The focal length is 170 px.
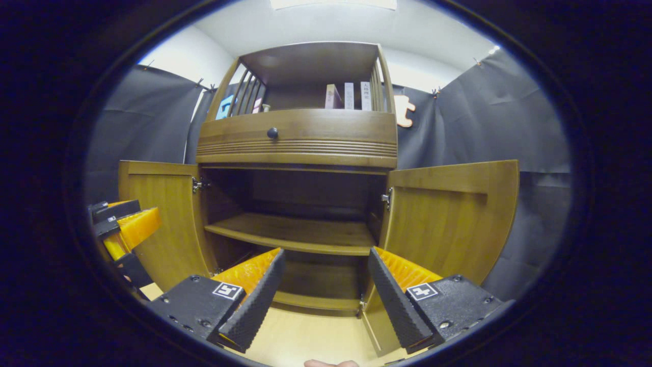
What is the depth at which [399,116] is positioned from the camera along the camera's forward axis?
858 millimetres

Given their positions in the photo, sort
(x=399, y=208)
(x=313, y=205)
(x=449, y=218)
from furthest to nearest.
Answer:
(x=313, y=205), (x=399, y=208), (x=449, y=218)

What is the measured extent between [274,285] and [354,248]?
0.985ft

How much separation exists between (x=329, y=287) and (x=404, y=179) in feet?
1.792

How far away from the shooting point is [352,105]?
0.550 metres

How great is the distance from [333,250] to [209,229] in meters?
0.367

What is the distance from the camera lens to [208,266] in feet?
1.207

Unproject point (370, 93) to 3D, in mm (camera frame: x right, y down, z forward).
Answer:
(176, -432, 545)

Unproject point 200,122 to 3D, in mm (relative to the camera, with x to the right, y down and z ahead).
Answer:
(-812, -471, 729)

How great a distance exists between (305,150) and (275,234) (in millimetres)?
273

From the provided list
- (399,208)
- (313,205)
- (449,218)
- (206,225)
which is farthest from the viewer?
(313,205)

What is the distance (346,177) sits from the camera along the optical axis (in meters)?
0.628

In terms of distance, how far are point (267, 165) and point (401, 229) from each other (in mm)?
312

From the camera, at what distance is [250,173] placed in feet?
2.118

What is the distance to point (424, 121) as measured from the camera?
0.863m

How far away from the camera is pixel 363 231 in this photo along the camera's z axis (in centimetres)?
49.5

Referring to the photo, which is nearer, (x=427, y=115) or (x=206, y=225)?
(x=206, y=225)

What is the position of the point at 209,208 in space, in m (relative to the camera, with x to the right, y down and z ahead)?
(-0.367, 0.075, 0.407)

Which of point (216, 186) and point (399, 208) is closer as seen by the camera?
point (399, 208)

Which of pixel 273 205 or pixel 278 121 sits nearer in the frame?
pixel 278 121

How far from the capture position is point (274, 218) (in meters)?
0.564

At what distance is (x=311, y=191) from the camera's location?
2.099 ft

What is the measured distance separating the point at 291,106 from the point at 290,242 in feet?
2.239
